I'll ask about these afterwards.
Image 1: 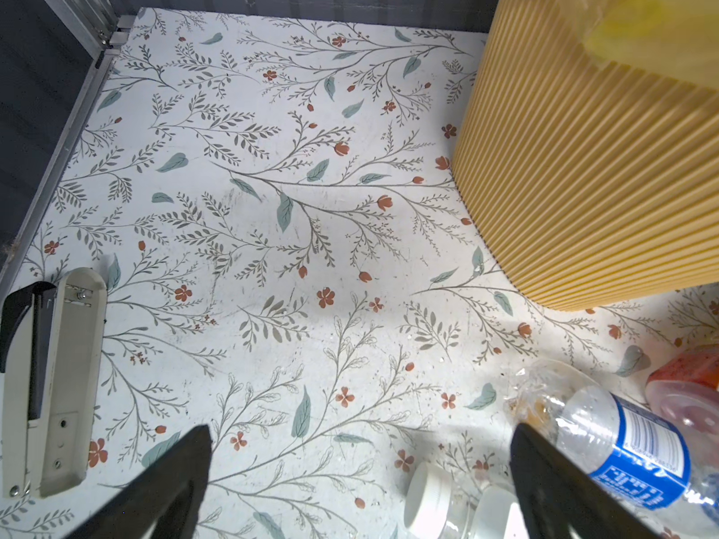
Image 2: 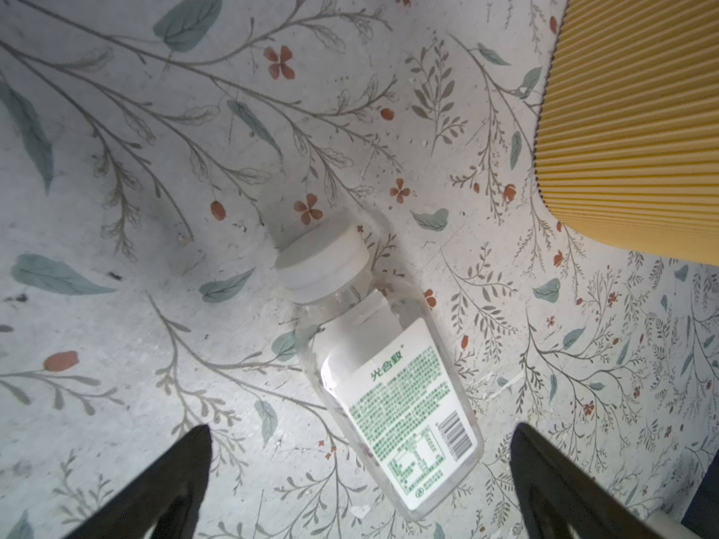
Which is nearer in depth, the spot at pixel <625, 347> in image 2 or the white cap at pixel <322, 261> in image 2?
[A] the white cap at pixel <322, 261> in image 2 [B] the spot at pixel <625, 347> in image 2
[A] the white cap at pixel <322, 261> in image 2
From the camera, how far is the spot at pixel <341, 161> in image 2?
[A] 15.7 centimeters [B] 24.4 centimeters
[A] 15.7 centimeters
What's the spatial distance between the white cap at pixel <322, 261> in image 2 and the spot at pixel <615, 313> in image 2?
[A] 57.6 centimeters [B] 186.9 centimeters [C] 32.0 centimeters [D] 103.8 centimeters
[C] 32.0 centimeters
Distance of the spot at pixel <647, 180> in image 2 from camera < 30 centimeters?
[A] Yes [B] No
[A] Yes
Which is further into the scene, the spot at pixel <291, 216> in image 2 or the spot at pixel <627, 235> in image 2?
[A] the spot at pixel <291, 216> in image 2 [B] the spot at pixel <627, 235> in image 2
[B] the spot at pixel <627, 235> in image 2
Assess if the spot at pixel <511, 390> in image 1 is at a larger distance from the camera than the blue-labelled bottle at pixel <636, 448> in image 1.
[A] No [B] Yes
[B] Yes
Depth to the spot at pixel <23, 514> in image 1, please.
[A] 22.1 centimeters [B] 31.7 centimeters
[A] 22.1 centimeters
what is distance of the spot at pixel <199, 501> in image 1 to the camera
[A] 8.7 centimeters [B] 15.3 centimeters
[A] 8.7 centimeters
